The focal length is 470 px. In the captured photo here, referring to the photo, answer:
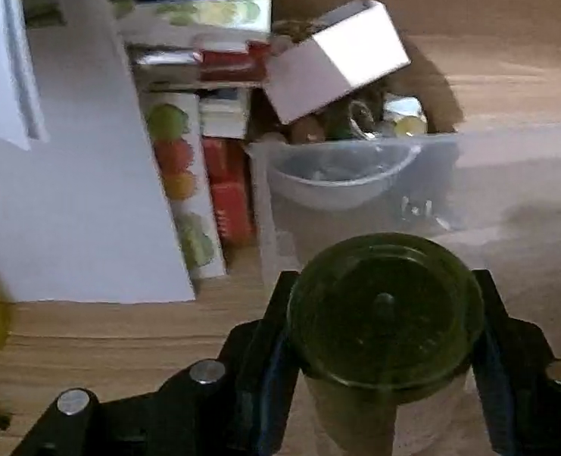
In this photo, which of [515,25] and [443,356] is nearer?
[443,356]

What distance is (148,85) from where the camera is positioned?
6.40 inches

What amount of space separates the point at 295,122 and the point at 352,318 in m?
0.15

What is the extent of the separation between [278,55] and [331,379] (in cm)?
16.5

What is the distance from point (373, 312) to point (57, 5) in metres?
0.12

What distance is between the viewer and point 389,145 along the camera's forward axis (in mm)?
206

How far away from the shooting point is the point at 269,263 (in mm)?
165

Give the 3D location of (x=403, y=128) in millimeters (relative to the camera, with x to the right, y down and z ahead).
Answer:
(67, -54, 243)

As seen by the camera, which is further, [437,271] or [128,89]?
[128,89]

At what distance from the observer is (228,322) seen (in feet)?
0.78

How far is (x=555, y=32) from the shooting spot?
0.27 metres

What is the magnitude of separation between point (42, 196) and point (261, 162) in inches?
3.98

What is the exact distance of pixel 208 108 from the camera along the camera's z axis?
0.624 ft

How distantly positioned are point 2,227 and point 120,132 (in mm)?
96

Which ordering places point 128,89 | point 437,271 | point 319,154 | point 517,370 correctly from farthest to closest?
1. point 319,154
2. point 128,89
3. point 437,271
4. point 517,370

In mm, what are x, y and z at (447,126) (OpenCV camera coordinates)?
(125, -76, 328)

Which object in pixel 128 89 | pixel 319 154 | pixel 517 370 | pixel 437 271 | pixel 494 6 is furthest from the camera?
pixel 494 6

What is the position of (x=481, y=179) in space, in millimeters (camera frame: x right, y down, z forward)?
(106, -25, 229)

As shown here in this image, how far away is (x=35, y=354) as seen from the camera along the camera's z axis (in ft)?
0.73

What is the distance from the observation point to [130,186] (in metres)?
0.19

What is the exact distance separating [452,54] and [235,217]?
0.18 meters

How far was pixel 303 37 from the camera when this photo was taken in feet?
0.70

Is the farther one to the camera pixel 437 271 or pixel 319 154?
pixel 319 154
